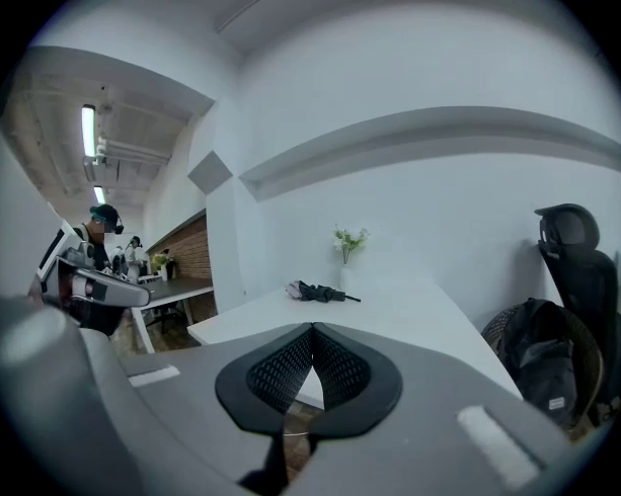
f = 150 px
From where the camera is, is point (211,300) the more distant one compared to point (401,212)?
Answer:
yes
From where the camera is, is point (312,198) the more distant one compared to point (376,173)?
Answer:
yes
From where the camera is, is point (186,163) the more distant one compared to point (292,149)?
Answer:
yes
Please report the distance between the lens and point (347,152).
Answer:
704 mm from the camera.
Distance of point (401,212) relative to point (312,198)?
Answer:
They're about 457 mm apart.
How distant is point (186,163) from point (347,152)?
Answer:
About 1924 mm apart.
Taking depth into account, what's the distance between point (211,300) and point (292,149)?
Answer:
Approximately 1617 mm.
